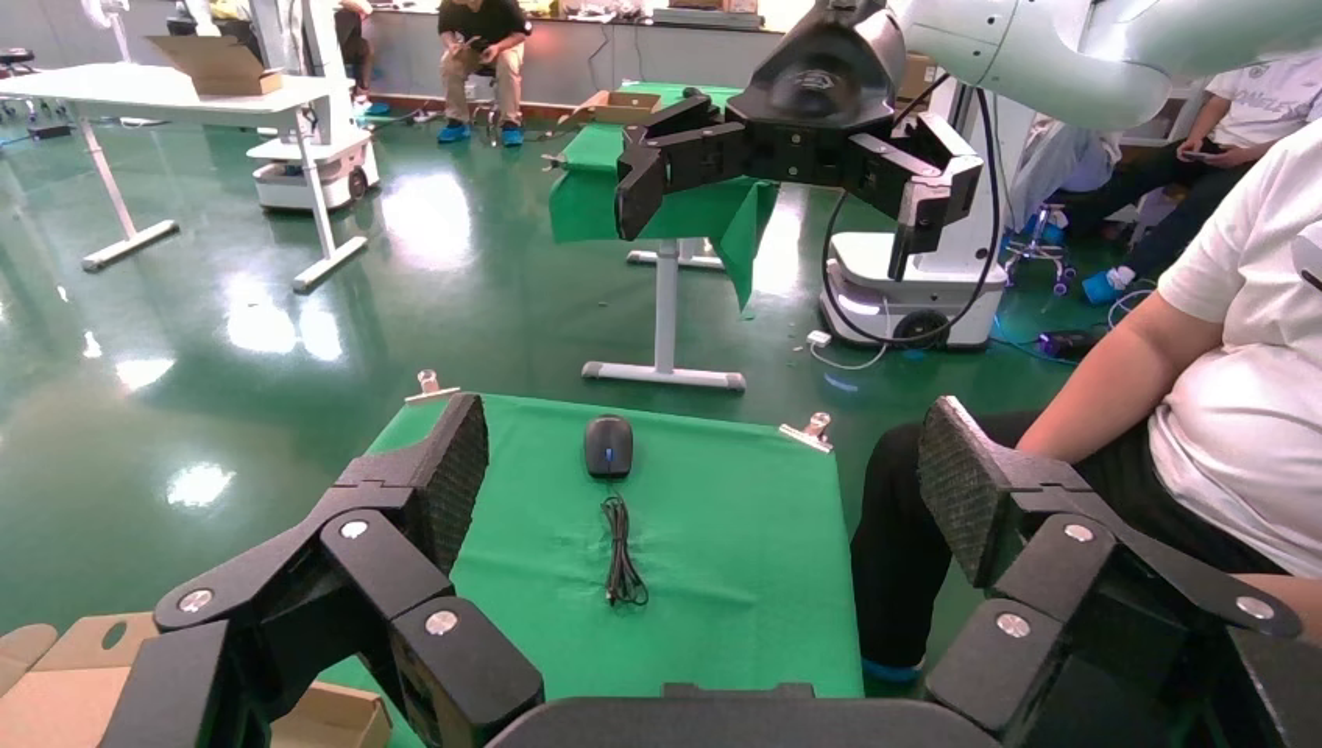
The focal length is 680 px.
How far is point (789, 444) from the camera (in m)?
0.904
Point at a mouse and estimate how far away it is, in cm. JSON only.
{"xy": [610, 444], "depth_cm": 83.8}
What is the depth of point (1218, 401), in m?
0.569
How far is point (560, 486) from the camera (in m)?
0.815
